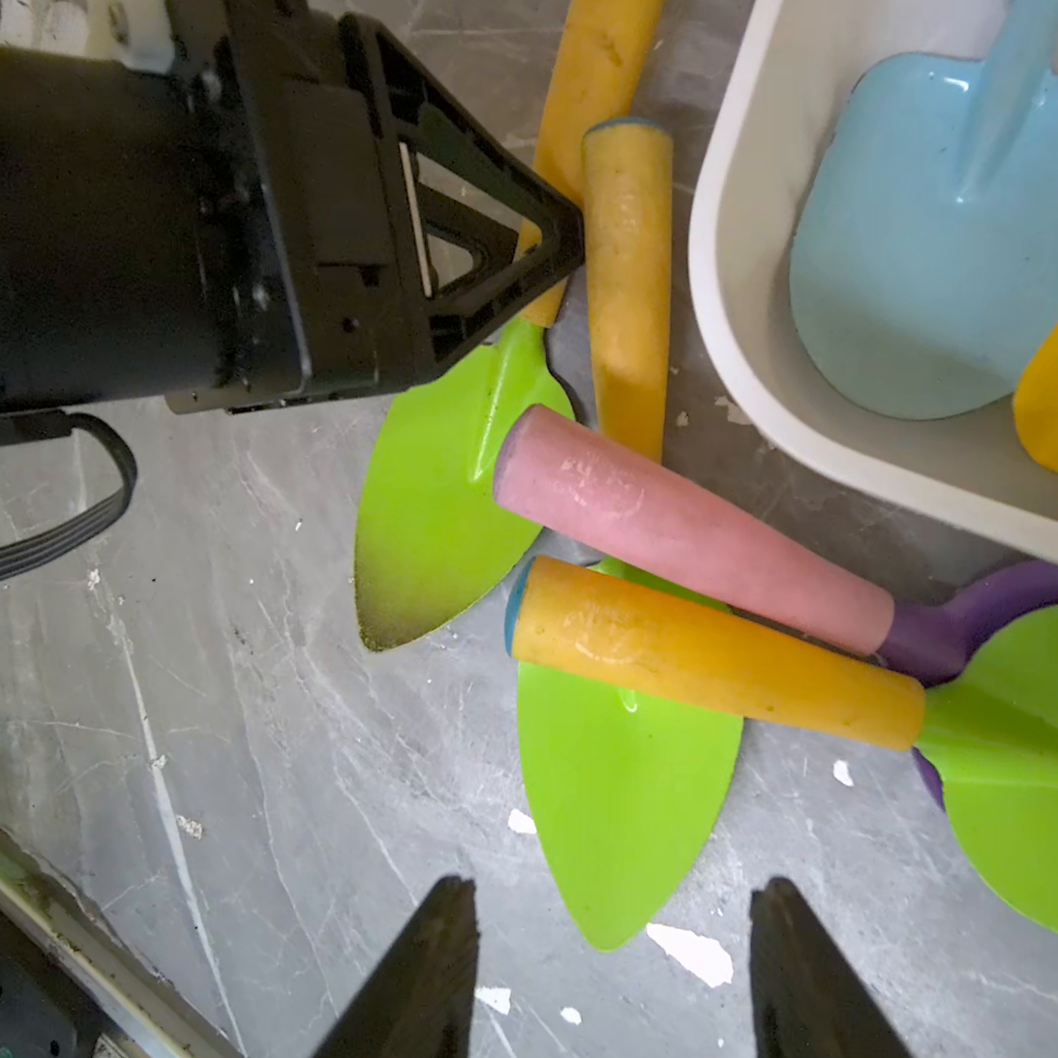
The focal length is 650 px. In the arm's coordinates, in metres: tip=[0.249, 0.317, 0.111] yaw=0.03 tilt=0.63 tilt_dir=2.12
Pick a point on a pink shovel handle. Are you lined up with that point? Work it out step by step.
Pink shovel handle: at (585, 486)
Where the gripper would land, going straight down: (712, 756)
Error right in the image ~ -0.022 m
Error up in the image ~ 0.067 m
Image right, in the arm's axes = (cos(yaw), sin(yaw)) = (cos(0.03), sin(0.03)) = (1.000, 0.030)
Image up, in the arm's axes = (-sin(yaw), cos(yaw)) = (-0.030, 1.000)
Move = error right * image right + error up * image up = -0.022 * (1.000, 0.030) + 0.067 * (-0.030, 1.000) = (-0.024, 0.066) m
Goal = tip + move = (0.249, 0.317) + (-0.024, 0.066) = (0.225, 0.383) m
Length of the move = sqrt((-0.024)**2 + 0.066**2) = 0.070 m
Lined up (within 0.02 m)? 0.070 >= 0.02, so no
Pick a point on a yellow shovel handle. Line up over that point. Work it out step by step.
Yellow shovel handle: at (597, 627)
Where the gripper would land, going straight down: (712, 756)
Error right in the image ~ -0.020 m
Error up in the image ~ 0.036 m
Image right, in the arm's axes = (cos(yaw), sin(yaw)) = (cos(0.03), sin(0.03)) = (1.000, 0.030)
Image up, in the arm's axes = (-sin(yaw), cos(yaw)) = (-0.030, 1.000)
Move = error right * image right + error up * image up = -0.020 * (1.000, 0.030) + 0.036 * (-0.030, 1.000) = (-0.021, 0.035) m
Goal = tip + move = (0.249, 0.317) + (-0.021, 0.035) = (0.228, 0.352) m
Length of the move = sqrt((-0.021)**2 + 0.035**2) = 0.041 m
Lined up before moving (within 0.02 m)? 0.041 >= 0.02, so no
